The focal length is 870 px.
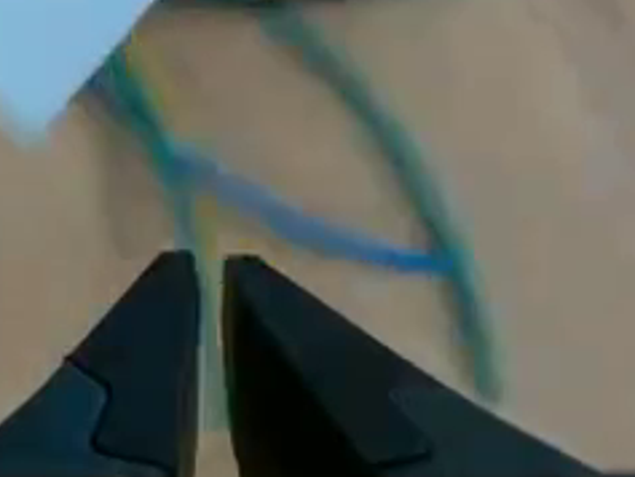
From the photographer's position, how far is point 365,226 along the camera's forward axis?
160 millimetres

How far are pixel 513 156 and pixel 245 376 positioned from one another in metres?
0.09

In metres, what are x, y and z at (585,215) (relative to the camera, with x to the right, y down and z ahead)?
(0.045, -0.005, 0.165)

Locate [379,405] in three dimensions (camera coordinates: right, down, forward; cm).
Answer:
(0.4, 1.3, 7.1)

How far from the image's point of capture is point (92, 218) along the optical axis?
0.15m

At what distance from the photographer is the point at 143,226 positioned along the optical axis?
15.4 centimetres

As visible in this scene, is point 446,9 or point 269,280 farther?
point 446,9

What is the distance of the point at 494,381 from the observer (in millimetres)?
166

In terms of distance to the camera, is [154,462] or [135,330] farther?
[135,330]

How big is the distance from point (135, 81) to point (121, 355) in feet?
0.28

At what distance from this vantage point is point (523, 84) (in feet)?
0.53

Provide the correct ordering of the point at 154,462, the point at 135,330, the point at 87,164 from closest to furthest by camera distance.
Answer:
the point at 154,462 < the point at 135,330 < the point at 87,164

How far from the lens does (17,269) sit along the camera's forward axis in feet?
0.50

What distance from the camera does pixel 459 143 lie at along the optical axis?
16.0 cm

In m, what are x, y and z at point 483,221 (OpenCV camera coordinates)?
(0.028, -0.003, 0.162)

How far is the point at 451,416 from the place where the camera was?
7.1cm

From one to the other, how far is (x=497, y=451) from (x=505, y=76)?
106 millimetres

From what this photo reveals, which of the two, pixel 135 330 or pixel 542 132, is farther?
pixel 542 132

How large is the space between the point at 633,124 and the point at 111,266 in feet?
0.31

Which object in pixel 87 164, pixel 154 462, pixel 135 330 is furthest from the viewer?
pixel 87 164

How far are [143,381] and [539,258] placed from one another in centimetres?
10.8

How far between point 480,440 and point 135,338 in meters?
0.03

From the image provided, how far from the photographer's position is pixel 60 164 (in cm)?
15.0
